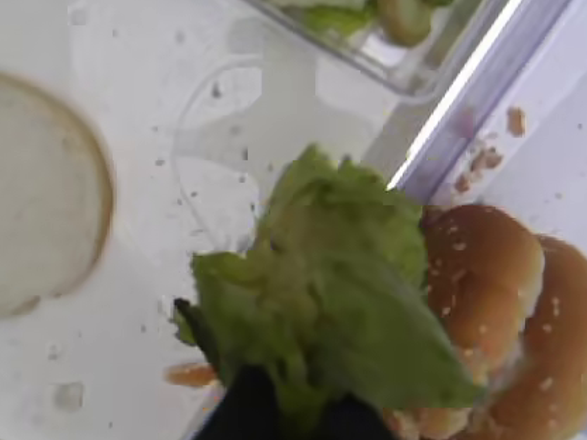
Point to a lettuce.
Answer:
[328, 298]

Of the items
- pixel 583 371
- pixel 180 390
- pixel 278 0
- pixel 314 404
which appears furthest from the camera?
pixel 180 390

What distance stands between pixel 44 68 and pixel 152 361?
123 millimetres

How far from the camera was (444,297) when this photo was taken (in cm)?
19.8

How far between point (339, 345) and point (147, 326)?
191 millimetres

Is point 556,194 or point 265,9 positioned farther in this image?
point 556,194

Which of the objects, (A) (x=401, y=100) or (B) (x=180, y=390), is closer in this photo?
(A) (x=401, y=100)

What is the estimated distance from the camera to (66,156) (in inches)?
9.79

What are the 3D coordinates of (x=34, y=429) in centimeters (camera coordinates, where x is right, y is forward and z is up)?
(-10.8, 29.1, -8.8)

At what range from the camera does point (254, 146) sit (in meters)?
0.261

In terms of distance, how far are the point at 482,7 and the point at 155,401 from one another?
202 mm

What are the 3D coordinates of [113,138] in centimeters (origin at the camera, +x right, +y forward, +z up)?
(-6.8, 26.0, 3.1)

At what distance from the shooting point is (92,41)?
0.251 m

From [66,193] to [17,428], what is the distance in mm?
109

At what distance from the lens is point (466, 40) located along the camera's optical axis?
0.828 feet

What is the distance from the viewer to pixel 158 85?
0.837 ft

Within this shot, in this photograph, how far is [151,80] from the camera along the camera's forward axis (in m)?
0.255

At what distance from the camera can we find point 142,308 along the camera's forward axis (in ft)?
0.911
